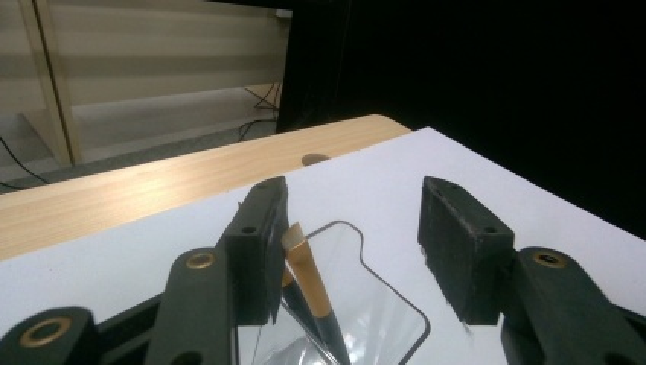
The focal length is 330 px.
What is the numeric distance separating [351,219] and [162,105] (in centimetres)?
152.2

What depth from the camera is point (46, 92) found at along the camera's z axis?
1104 mm

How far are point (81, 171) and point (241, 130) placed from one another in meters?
0.812

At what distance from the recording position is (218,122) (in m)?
1.827

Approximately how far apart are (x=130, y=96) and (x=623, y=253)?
1.532 meters

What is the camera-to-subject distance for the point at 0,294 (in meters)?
0.190

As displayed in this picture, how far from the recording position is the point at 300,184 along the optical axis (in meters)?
0.352

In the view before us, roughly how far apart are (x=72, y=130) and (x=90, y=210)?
1.230 metres

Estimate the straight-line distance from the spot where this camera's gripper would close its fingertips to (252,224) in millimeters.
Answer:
45

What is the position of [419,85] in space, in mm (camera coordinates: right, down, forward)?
(373, -375, 1280)

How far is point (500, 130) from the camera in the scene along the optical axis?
1111mm

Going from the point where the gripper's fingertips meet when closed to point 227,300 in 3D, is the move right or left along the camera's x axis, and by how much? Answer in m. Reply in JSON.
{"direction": "left", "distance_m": 0.026}

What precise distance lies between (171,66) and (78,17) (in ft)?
1.154

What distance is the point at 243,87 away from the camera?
1.898 metres

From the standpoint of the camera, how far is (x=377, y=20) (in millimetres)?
1343

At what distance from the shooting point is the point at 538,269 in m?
0.063

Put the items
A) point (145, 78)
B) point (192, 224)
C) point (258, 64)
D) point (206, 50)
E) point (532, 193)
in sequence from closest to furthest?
point (192, 224)
point (532, 193)
point (145, 78)
point (206, 50)
point (258, 64)

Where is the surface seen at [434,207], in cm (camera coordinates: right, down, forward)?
(3.1, 0.7, 9.3)

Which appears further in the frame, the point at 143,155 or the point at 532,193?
the point at 143,155

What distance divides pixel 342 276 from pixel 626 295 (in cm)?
33.7

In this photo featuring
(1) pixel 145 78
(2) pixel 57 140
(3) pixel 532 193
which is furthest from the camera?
(1) pixel 145 78

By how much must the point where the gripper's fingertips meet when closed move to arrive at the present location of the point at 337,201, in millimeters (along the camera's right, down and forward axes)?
(5, 12, 229)

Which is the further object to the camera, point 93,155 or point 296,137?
point 93,155

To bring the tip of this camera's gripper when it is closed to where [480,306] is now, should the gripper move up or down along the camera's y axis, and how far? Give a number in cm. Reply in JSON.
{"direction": "down", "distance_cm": 2.1}

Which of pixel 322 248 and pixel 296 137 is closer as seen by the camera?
pixel 322 248

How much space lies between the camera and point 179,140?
1.669m

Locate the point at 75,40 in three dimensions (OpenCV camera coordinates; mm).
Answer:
(-828, -475, 1093)
